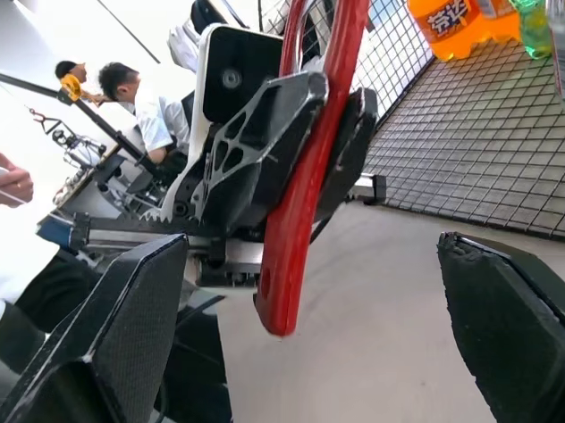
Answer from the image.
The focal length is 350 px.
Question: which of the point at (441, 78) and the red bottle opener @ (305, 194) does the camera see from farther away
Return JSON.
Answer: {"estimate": "point at (441, 78)"}

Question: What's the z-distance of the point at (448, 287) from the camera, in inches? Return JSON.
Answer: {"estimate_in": 4}

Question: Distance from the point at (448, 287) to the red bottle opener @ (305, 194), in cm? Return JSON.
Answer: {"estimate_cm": 5}

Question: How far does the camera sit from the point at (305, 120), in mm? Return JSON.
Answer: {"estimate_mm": 69}

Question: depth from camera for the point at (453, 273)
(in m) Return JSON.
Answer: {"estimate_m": 0.09}

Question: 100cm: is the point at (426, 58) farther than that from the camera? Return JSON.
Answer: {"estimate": false}

